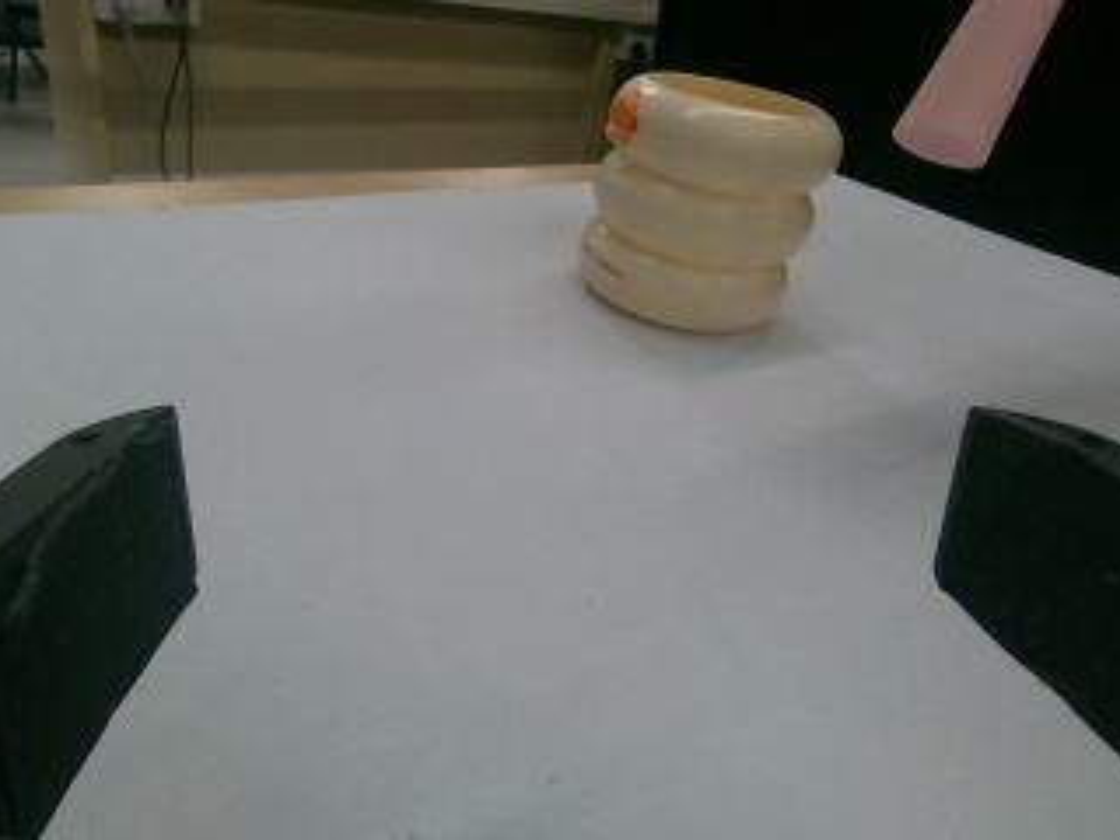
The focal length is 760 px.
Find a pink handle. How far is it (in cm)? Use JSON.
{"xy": [950, 127], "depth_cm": 25.1}
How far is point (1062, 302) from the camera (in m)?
0.476
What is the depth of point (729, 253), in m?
0.330
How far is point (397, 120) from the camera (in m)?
1.614
